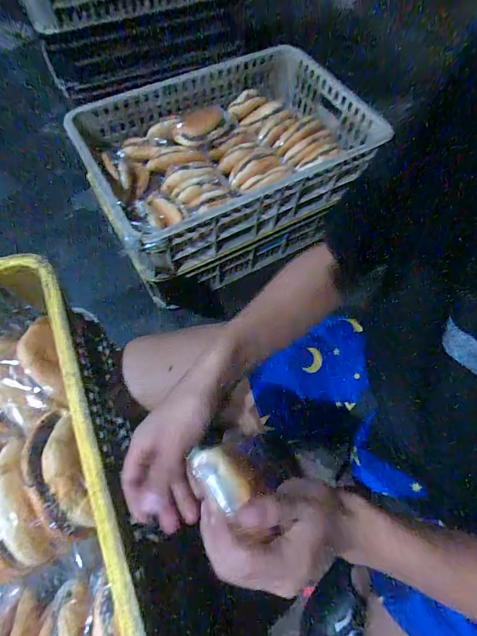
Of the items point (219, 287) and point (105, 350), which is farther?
point (219, 287)

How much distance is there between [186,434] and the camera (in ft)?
0.829

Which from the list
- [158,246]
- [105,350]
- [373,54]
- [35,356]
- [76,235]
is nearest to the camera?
[35,356]

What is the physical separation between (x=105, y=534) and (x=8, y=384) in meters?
0.237

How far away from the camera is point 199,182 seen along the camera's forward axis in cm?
72.3

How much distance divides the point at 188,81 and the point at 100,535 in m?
0.912

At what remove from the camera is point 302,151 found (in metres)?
0.808

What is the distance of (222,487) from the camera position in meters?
0.219

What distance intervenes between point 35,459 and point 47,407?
68mm

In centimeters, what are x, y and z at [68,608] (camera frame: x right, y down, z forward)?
(-15.9, 27.2, 31.2)

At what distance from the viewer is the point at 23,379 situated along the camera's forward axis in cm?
40.8

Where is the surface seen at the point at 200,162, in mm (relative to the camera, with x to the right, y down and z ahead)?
(-86, -356, 766)

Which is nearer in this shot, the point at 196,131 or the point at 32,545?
the point at 32,545

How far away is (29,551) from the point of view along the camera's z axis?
1.080 feet

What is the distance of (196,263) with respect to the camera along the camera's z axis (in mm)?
715

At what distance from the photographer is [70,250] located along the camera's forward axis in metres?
0.709

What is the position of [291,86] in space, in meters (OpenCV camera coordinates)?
(0.150, -0.660, 0.950)

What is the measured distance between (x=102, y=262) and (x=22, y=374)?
37.9 cm

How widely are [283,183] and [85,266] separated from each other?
0.457m

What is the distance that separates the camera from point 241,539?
0.208 meters

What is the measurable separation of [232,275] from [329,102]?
1.619ft

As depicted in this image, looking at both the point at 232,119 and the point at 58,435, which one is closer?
the point at 58,435

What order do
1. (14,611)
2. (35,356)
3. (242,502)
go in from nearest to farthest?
(242,502), (14,611), (35,356)
